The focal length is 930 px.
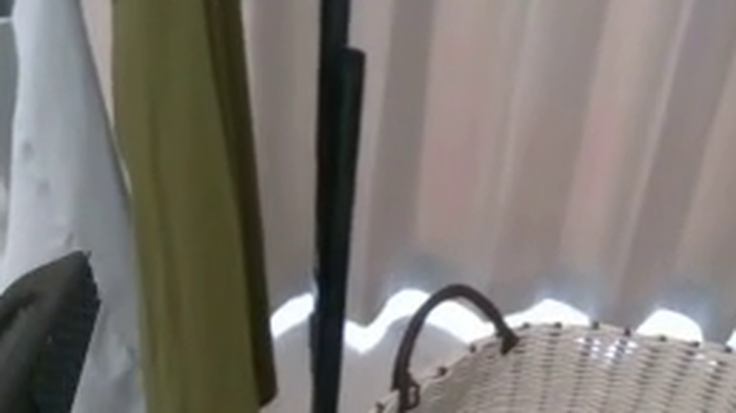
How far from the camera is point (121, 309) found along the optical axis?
57.8cm

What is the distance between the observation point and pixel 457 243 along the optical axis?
5.253 ft

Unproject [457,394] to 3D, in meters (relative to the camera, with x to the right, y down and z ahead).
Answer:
(0.086, 0.180, 0.866)

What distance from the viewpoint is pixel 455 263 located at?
63.94 inches

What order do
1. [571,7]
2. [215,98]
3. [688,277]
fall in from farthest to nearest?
[688,277], [571,7], [215,98]

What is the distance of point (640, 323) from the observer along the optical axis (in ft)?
5.471

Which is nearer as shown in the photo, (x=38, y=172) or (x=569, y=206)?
(x=38, y=172)

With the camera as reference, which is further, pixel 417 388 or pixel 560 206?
pixel 560 206

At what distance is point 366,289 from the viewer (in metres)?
1.627

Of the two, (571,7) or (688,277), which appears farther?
(688,277)

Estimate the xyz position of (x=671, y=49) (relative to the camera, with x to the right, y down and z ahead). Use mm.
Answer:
(439, -224, 1356)

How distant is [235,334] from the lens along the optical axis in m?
0.540

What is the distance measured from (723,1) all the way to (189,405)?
41.91 inches

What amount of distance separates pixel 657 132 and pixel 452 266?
416 mm

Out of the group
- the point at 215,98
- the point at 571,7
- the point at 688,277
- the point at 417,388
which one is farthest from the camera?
the point at 688,277

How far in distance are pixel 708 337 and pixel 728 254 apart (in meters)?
0.187

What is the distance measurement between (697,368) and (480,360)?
23.2 cm

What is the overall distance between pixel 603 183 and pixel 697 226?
198 mm

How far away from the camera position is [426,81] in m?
1.424

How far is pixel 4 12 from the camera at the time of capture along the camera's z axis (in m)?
0.501

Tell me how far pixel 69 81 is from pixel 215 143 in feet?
0.277

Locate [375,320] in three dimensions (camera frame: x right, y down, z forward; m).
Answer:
(0.014, 0.209, 1.670)

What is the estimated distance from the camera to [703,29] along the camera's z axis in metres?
1.349
